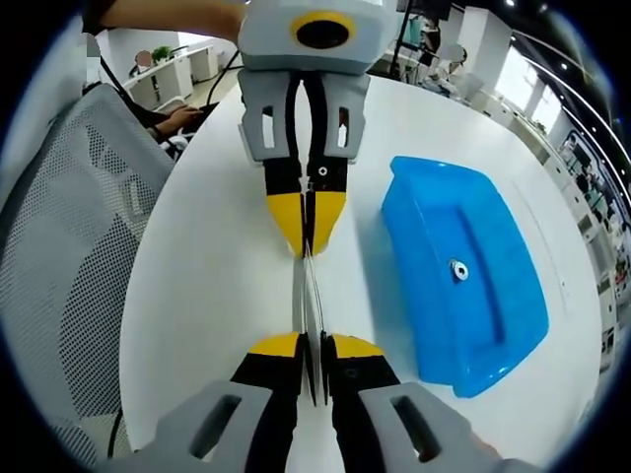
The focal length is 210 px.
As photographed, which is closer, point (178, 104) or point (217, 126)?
point (217, 126)

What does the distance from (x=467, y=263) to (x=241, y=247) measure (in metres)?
0.20

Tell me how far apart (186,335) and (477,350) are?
22.2 cm

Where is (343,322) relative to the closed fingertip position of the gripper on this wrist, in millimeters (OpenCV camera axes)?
(13, -8, 3)

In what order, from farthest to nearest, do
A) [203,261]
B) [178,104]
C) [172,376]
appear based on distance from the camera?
[178,104] > [203,261] > [172,376]

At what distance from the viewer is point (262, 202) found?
17.5cm

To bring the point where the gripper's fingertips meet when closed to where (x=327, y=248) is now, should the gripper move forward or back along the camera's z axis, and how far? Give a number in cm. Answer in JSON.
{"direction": "forward", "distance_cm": 3.1}

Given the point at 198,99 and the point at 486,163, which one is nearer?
the point at 486,163

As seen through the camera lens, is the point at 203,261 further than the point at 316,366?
Yes

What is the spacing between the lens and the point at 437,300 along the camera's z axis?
102 mm

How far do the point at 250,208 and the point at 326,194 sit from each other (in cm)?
7.6

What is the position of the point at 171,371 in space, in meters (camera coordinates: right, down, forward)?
(-0.100, 0.090, 0.095)

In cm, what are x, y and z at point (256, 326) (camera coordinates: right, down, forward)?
(-3.9, 5.5, 12.2)

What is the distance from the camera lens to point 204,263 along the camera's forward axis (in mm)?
141

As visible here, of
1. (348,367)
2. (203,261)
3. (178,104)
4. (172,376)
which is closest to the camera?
(348,367)

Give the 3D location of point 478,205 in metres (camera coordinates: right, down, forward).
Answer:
(0.168, -0.037, 0.167)

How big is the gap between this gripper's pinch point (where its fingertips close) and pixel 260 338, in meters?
0.04

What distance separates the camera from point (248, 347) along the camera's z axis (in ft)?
0.38

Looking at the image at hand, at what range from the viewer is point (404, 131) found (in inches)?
10.75

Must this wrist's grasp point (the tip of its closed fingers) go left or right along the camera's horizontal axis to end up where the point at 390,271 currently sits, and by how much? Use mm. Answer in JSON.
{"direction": "right", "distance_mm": 52}

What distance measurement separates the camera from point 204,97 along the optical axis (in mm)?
2023

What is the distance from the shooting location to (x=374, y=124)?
0.27 m

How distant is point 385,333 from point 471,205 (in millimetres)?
163

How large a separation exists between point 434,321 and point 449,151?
0.29 meters

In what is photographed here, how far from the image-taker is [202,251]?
0.478 feet

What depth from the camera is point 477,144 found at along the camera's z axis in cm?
31.2

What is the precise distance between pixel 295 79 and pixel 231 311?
0.16 metres
